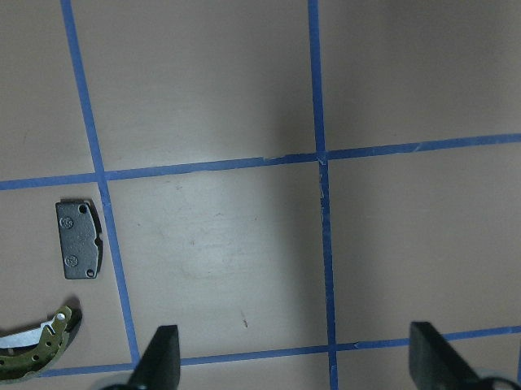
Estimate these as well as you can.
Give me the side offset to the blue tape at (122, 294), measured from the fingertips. 18 centimeters to the left
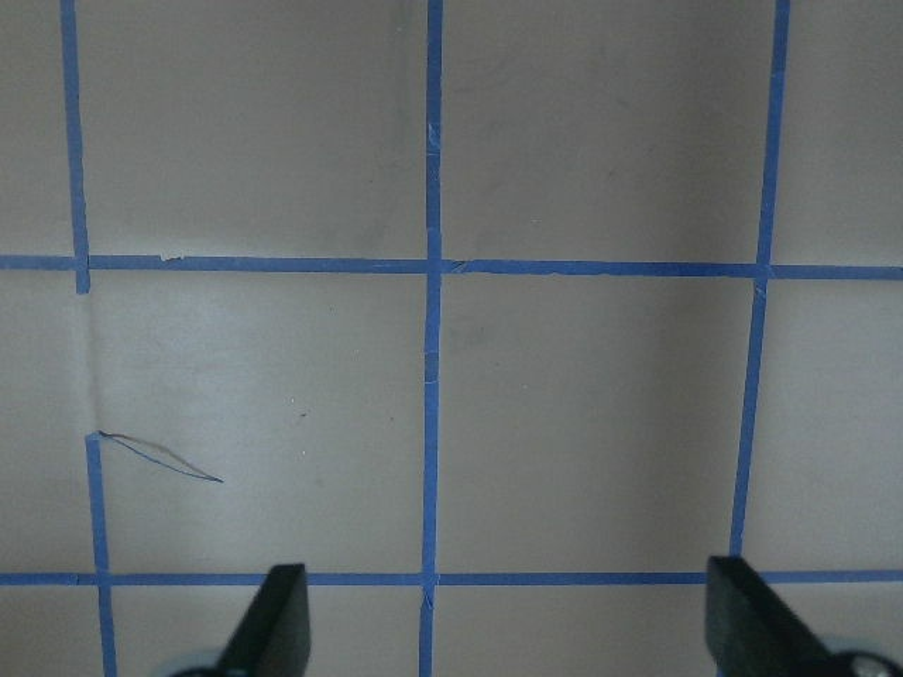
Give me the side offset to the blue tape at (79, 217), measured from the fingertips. 27 centimeters to the left
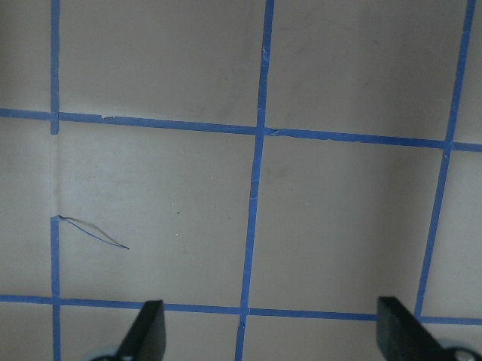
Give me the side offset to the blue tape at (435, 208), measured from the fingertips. 24 centimeters to the right
